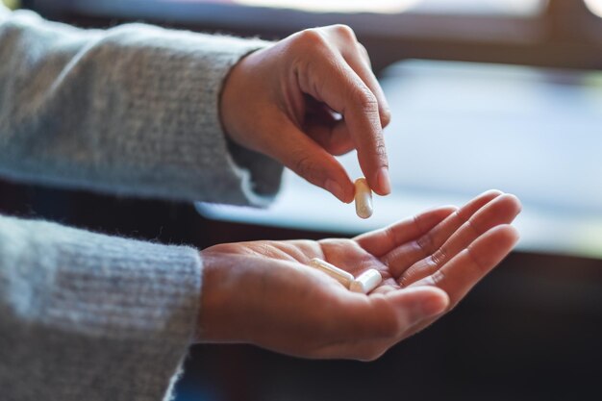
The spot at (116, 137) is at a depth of 0.559 m.
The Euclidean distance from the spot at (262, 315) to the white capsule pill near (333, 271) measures 0.055 m.
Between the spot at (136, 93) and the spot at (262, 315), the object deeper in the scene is the spot at (136, 93).
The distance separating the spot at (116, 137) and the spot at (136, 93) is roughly 0.024 m.
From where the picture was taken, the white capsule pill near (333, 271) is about 0.484 m away.
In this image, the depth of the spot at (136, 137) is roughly 0.555 m.
